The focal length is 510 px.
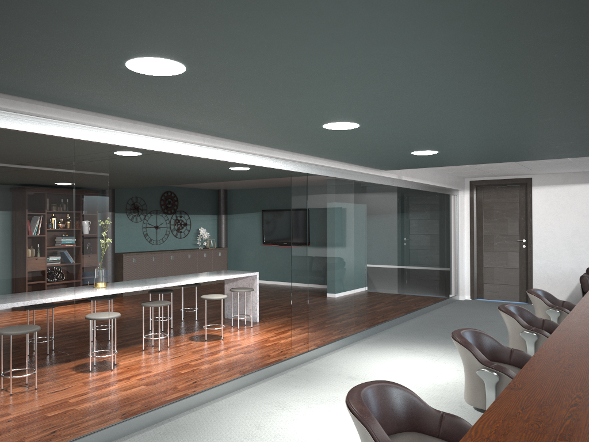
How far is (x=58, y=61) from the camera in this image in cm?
208

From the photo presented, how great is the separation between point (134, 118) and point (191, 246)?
8.75 metres

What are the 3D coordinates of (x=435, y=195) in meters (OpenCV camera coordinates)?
(2.28, -0.40, 8.25)

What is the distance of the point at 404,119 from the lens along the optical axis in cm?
327

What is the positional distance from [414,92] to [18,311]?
240 cm

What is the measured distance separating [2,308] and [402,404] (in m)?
2.11

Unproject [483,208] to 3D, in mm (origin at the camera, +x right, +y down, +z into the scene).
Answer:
(3383, -221, 9133)

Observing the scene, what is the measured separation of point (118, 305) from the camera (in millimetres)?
8699

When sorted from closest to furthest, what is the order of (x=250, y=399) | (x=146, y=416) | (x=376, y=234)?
(x=146, y=416) → (x=250, y=399) → (x=376, y=234)

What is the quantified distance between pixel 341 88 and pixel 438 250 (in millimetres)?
6284

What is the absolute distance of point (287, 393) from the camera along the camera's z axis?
13.5ft

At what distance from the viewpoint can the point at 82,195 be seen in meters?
3.09

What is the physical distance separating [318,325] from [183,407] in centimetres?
192

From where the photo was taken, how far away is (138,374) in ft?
15.3

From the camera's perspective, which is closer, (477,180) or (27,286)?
(27,286)

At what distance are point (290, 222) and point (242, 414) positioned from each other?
7.79m

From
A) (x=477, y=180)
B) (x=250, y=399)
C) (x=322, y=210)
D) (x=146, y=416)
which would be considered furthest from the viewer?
(x=477, y=180)

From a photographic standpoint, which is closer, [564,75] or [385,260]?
[564,75]

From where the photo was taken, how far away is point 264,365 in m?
4.94

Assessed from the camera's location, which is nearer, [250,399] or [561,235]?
[250,399]

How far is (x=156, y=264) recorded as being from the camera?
410 inches

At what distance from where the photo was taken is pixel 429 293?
26.2 ft

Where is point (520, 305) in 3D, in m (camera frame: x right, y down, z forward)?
(3.79, 1.41, 8.54)
